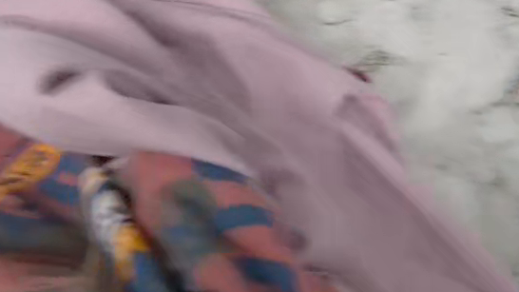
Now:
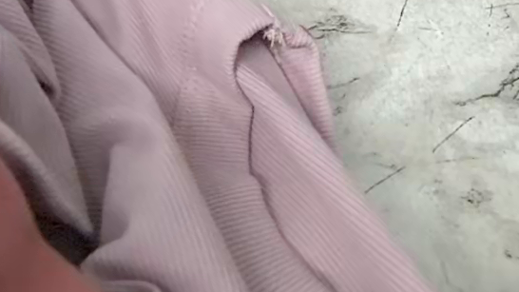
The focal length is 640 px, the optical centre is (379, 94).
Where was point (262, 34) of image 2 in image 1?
[348, 94]
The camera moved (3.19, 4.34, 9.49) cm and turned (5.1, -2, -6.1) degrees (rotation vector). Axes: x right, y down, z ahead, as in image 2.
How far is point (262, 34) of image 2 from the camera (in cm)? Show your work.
In image 1: (348, 94)
Lens distortion: small
With the camera's turn undone = (348, 94) rotated by (-5.1, 2, 6.1) degrees = (367, 149)
Shift in y = 149 − 34 = 115 px
Pixels from centre = 149 − 94 = 55 px
Depth = (focal length × move down − pixels from centre × move ahead) / shift = (640 × 4.34 − 55 × 9.49) / 115 = (2777.6 − 521.95) / 115 = 2255.65 / 115 = 19.6 cm
